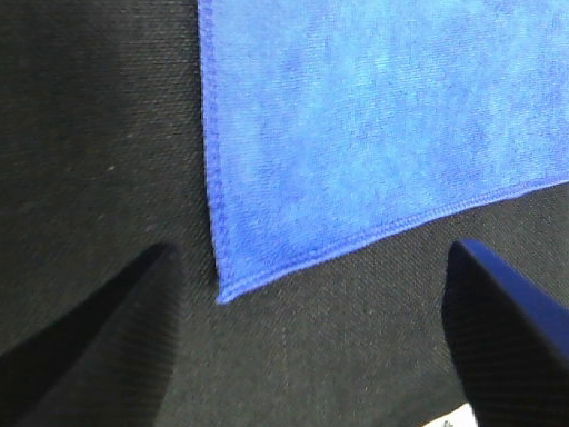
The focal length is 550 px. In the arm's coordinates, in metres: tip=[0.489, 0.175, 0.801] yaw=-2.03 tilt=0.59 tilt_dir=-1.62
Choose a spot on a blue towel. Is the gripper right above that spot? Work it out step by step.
Blue towel: at (420, 59)
Spot straight below the gripper: (193, 204)
Gap right in the image ≈ 0.104 m
Gap up in the image ≈ 0.049 m
Image right, in the arm's axes = (cos(yaw), sin(yaw)) = (cos(-2.03), sin(-2.03)) = (-0.443, -0.896)
Image up, in the arm's axes = (-sin(yaw), cos(yaw)) = (0.896, -0.443)
Move = gap right · image right + gap up · image up = 0.104 · (-0.443, -0.896) + 0.049 · (0.896, -0.443) = (-0.002, -0.115) m
New position = tip + move = (0.489, 0.175) + (-0.002, -0.115) = (0.487, 0.060) m
Length of the move = √((-0.002)² + (-0.115)²) = 0.115 m
Lined up (within 0.02 m)? 0.115 ≥ 0.02, so no
